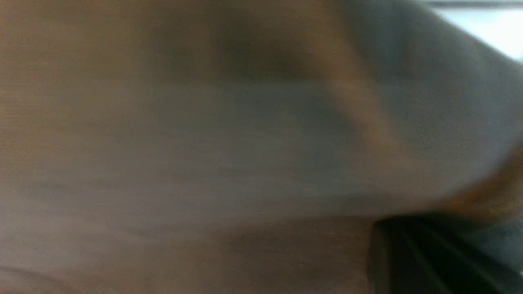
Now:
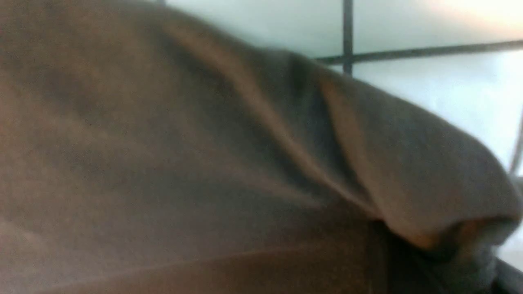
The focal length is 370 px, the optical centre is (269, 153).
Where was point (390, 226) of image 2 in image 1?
on the gripper
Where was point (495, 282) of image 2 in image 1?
on the gripper
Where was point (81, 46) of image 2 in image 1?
out of view
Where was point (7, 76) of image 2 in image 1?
out of view
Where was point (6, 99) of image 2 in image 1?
out of view
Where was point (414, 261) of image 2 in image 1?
on the gripper
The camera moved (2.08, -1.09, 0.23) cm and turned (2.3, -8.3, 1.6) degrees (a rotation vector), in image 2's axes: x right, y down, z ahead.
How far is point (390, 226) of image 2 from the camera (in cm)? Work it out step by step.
Match in image 1: it moves with the camera, so can't triangulate
Estimated depth ≈ 10.5 cm
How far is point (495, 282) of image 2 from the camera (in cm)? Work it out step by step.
Match in image 1: it moves with the camera, so can't triangulate
Estimated depth ≈ 8.0 cm
